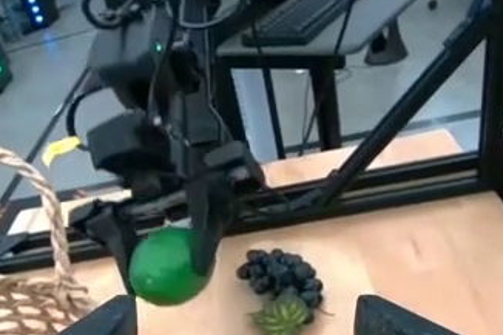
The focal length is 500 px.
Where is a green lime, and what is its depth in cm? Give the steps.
Pixel: (164, 281)
Endpoints: (152, 234), (178, 303)
Apparent size = sqrt((178 - 152)**2 + (303 - 234)**2) = 74 px
Real size ~ 6.1 cm
Distance = focal length * real size / apparent size = 500 * 6.1 / 74 = 41.2 cm
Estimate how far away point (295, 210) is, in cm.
68.3
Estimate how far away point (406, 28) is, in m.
3.448
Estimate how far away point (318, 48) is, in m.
1.075
